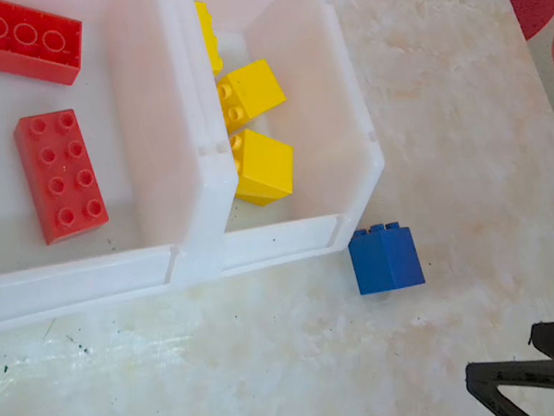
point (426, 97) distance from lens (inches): 19.8
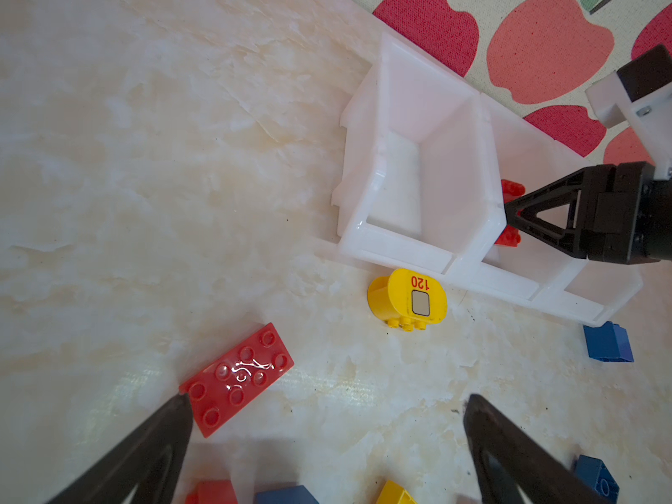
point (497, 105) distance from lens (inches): 11.7
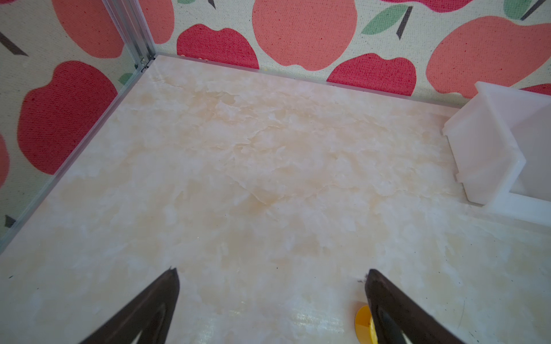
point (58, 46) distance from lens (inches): 11.2
